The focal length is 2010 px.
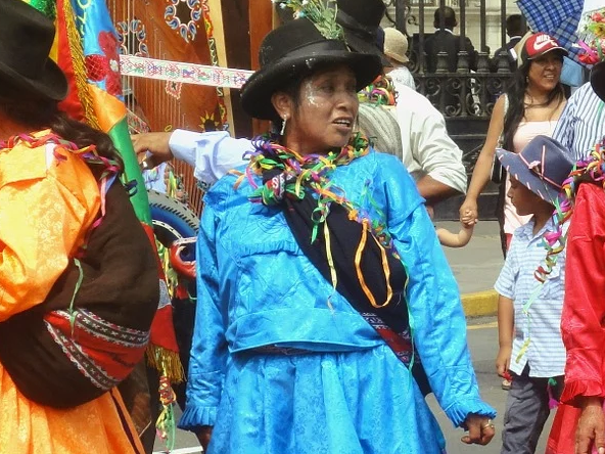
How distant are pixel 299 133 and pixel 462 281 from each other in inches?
382

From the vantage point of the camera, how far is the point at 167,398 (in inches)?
245

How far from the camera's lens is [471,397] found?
16.1ft

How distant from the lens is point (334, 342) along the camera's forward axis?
4897 mm

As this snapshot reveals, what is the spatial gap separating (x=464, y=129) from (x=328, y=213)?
13567 mm

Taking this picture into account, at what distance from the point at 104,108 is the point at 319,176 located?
3.81 feet

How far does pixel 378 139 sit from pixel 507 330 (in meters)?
1.19

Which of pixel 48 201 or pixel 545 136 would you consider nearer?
pixel 48 201

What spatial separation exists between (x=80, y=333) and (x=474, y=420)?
39.3 inches

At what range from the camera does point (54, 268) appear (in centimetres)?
462

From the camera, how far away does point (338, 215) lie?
16.4ft

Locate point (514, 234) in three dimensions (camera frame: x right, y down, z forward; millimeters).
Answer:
(849, 30, 8028)

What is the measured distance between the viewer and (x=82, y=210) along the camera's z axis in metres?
4.73

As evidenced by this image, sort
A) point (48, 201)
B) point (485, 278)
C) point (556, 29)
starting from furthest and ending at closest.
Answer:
point (485, 278)
point (556, 29)
point (48, 201)

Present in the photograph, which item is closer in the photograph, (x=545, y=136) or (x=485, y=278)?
(x=545, y=136)

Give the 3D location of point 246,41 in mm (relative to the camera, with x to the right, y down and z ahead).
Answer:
(-187, -624, 6821)

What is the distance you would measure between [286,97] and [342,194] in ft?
1.06

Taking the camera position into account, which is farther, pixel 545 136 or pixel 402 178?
pixel 545 136

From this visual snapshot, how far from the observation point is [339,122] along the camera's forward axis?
5.12 metres

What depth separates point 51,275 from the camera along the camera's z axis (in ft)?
15.1

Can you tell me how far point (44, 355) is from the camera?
4620 mm

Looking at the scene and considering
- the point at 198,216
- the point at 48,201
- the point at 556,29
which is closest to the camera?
the point at 48,201

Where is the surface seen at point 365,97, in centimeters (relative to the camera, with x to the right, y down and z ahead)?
(20, -42, 648)
